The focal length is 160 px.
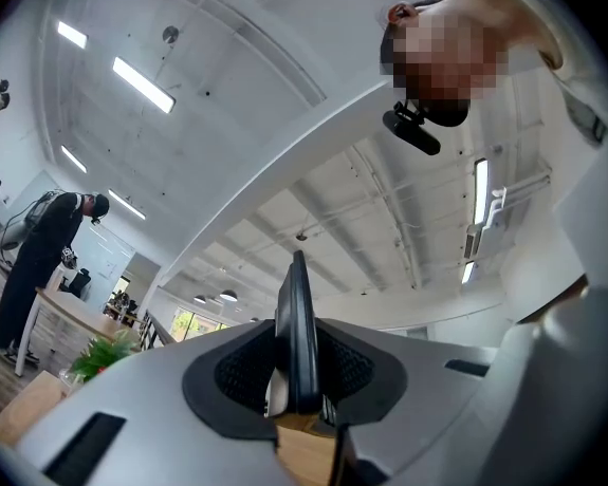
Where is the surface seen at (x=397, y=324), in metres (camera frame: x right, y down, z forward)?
(3.197, 2.763, 4.731)

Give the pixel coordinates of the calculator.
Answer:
[296, 325]

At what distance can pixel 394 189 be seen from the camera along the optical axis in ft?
7.443

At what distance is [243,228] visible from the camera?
406.5 centimetres

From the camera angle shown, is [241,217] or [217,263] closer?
[241,217]

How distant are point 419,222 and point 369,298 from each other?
3.894 metres

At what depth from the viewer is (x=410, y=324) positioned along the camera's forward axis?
4448 millimetres

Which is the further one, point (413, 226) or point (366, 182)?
point (413, 226)

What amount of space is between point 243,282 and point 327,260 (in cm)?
341.7

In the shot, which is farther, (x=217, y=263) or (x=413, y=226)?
(x=217, y=263)

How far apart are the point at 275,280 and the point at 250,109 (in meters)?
5.356

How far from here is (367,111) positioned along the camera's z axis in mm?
678

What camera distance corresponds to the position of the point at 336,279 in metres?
5.742

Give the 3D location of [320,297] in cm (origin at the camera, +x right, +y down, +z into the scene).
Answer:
(78.9, 248.4, 707.9)

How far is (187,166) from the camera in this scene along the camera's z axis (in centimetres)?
266.4

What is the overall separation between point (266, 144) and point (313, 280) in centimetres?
477.6

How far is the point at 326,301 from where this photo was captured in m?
6.884

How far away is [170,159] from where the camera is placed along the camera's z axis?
250.4 cm
